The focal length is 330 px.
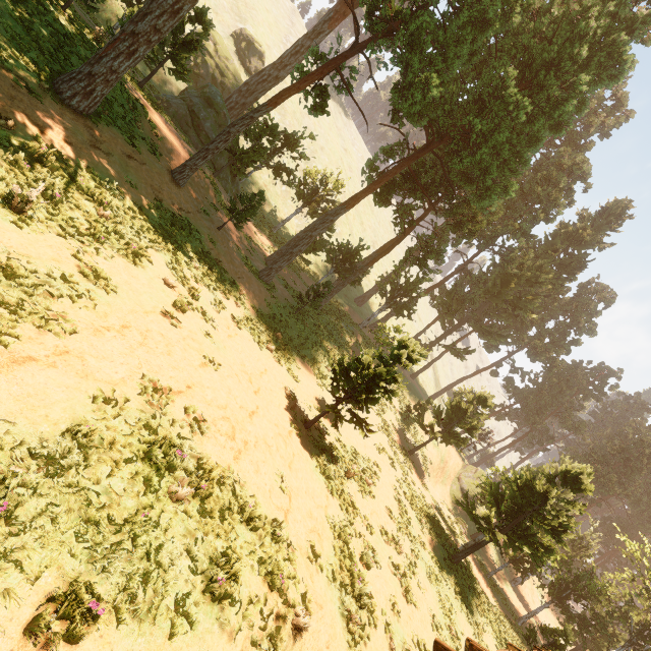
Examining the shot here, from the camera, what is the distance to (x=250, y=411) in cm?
1020

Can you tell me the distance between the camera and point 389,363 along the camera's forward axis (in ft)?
48.0

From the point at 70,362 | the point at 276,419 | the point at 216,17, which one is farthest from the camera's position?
the point at 216,17

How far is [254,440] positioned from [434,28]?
21.5 m

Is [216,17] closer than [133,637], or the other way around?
[133,637]

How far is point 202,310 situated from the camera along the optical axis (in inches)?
503

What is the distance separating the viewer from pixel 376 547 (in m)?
12.6

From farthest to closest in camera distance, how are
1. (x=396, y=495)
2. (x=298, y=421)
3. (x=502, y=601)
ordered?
1. (x=502, y=601)
2. (x=396, y=495)
3. (x=298, y=421)

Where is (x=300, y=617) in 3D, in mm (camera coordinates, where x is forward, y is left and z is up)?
(6500, 498, -5840)

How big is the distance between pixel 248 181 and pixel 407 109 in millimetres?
24552

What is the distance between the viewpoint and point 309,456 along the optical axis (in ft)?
41.9

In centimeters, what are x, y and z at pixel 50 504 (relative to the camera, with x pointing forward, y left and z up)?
(420, 355, -231)

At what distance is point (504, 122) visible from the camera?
67.3ft

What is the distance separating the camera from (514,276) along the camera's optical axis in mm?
37906

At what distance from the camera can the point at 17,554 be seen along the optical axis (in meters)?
3.65

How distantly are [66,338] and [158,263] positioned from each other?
20.1 ft

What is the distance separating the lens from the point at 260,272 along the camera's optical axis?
23.0 metres

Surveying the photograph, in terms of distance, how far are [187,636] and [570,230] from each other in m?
47.7

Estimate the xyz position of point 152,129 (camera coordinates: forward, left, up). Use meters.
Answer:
(16.97, 9.04, 10.21)

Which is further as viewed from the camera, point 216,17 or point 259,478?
point 216,17

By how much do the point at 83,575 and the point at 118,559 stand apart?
1.42 feet

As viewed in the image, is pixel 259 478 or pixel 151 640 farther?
pixel 259 478

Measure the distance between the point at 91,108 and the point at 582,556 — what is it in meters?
55.3
